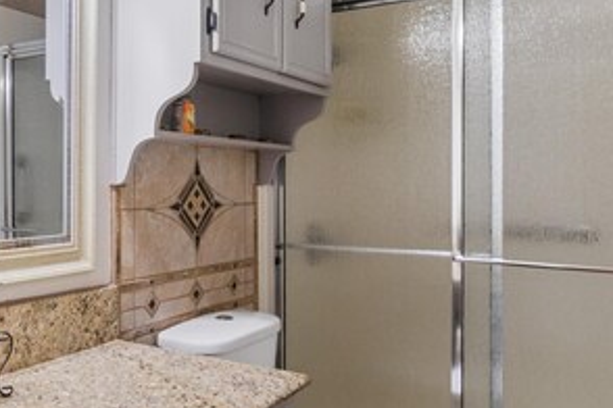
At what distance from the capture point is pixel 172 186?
189 cm

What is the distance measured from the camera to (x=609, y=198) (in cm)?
210

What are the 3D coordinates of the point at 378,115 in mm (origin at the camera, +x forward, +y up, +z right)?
(2367, 289, 223)

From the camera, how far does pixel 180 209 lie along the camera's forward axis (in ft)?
6.32

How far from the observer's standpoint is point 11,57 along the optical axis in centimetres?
139

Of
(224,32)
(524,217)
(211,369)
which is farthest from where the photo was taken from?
(524,217)

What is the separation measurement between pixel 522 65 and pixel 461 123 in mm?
229

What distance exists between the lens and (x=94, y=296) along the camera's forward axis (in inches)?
61.4

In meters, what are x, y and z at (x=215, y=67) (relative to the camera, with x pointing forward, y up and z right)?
(1.64, 0.33, -0.23)

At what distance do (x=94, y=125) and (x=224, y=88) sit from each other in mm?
644

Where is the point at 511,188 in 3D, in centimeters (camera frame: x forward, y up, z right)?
(220, 4, 60)

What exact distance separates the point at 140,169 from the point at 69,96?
29cm

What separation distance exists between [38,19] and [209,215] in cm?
82

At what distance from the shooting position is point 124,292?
1684 mm

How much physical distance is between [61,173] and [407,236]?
1219 mm

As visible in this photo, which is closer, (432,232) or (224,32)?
(224,32)

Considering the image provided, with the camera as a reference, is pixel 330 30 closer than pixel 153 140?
No

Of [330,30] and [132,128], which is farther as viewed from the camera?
[330,30]

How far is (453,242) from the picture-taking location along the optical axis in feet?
7.39

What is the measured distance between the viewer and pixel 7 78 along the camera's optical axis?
138cm

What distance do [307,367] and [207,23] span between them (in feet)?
4.42

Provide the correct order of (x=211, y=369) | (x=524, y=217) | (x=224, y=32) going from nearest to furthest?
(x=211, y=369), (x=224, y=32), (x=524, y=217)

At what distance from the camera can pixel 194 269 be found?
1.99m
